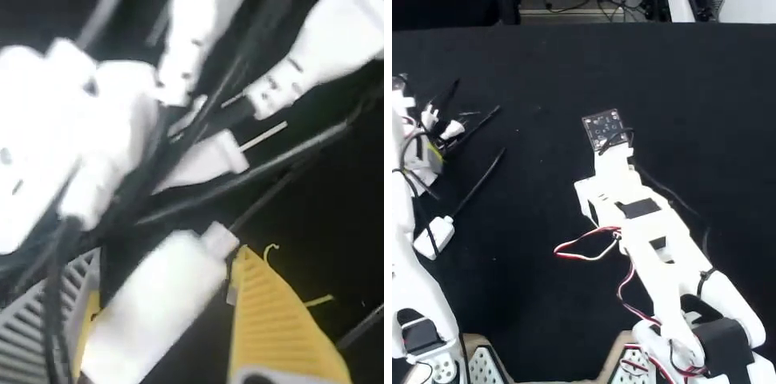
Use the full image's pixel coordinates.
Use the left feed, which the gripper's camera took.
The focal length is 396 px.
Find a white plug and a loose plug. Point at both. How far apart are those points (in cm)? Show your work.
White plug: at (152, 315), depth: about 10.5 cm
Loose plug: at (209, 160), depth: about 10.2 cm
Difference in the image plane: about 4.3 cm
Depth difference = 10.5 - 10.2 = 0.3 cm
Total distance = sqrt(difference in the image plane^2 + depth difference^2) = sqrt(4.3^2 + 0.3^2) = 4.3 cm
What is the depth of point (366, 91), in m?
0.106
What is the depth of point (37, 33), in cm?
10.4
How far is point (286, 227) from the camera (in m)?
0.121
